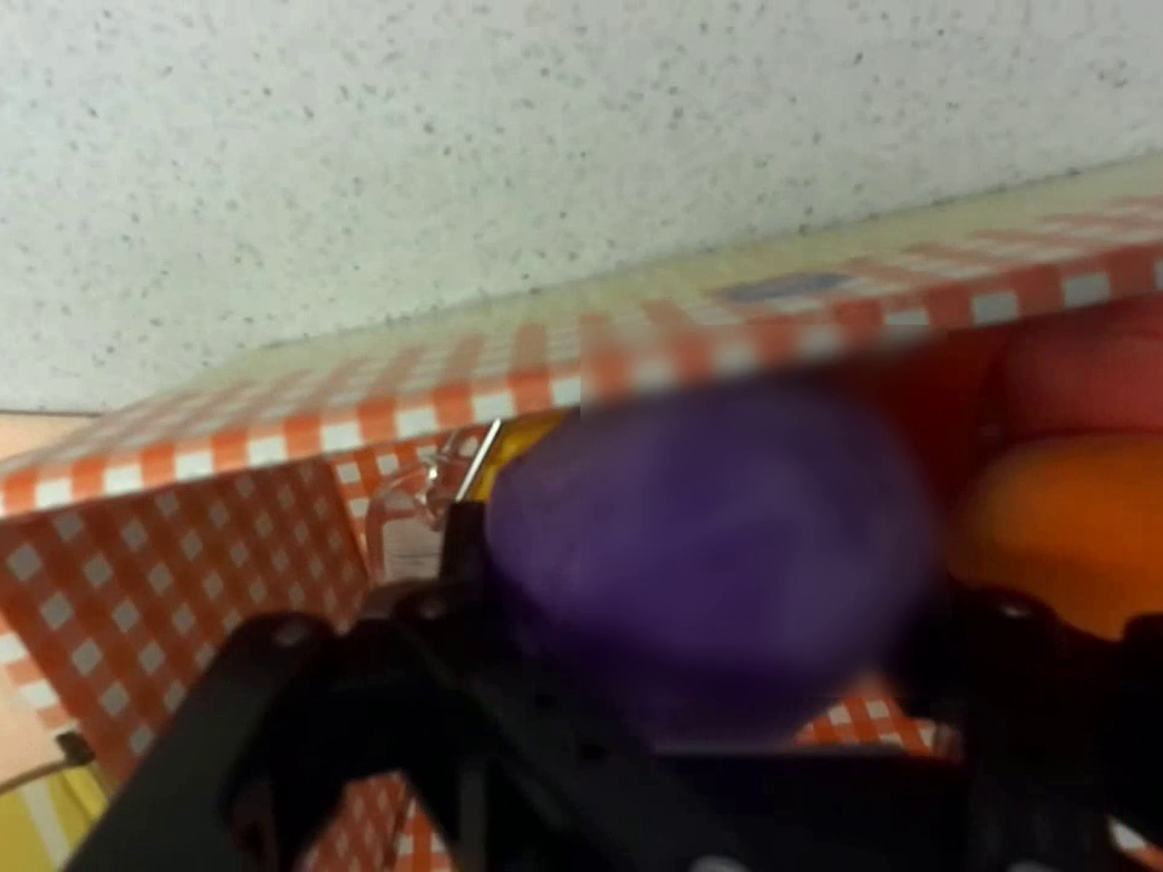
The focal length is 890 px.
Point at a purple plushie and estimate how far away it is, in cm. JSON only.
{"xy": [714, 533], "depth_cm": 12.8}
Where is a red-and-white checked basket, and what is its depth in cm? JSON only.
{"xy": [167, 594], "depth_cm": 17.5}
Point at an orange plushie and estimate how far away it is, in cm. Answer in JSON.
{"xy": [1119, 533], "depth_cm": 14.6}
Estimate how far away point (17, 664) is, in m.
0.147
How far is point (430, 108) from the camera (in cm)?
19.6
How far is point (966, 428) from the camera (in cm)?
18.0
